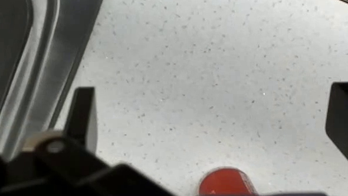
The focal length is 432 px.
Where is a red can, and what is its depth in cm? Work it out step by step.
Position in the image: (226, 183)
Endpoints: (200, 182), (250, 181)
Apparent span = √((250 − 200)² + (182 − 181)²) = 50 px
Actual span ≈ 5.1 cm
Distance = focal length × actual span ÷ apparent span = 432 × 5.1 ÷ 50 = 44.1 cm
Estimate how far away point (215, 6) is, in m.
0.39
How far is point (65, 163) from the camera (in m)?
0.11
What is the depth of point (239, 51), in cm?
40.3
